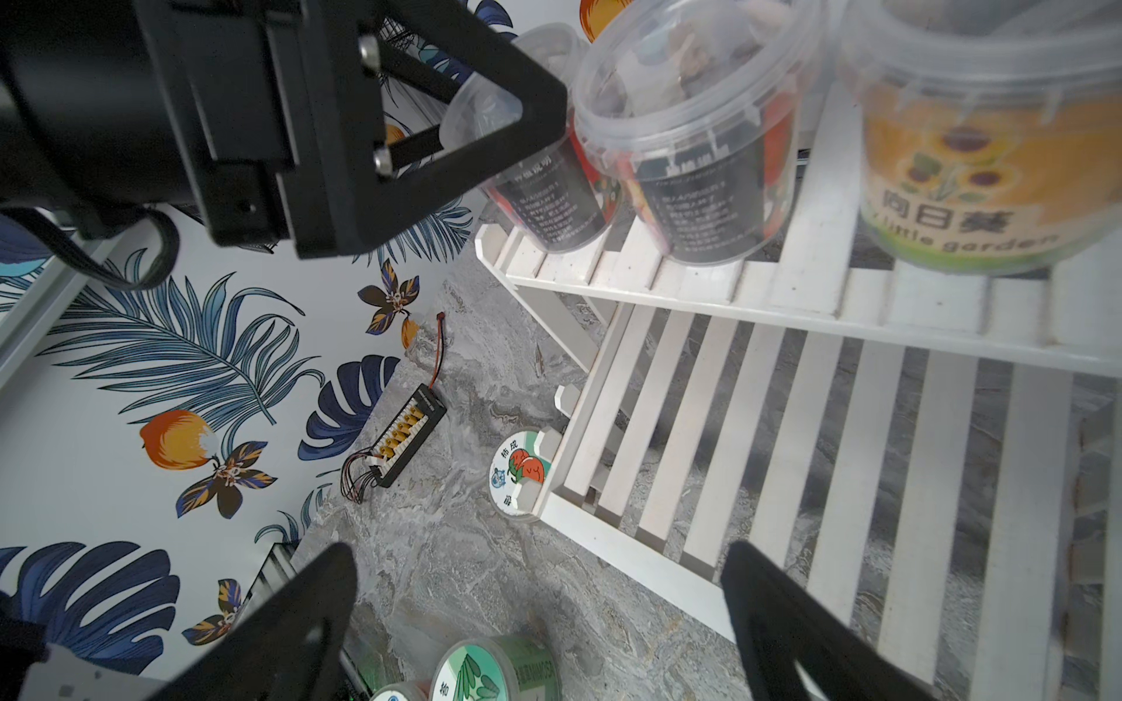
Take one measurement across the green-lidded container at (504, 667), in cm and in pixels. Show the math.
Physical size ≈ 10.6 cm
Opposite edges: (437, 668), (555, 668)
Size in the image = 555 - 437 = 118 px
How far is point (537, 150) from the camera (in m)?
0.144
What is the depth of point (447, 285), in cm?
73.1
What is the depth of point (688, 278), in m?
0.158
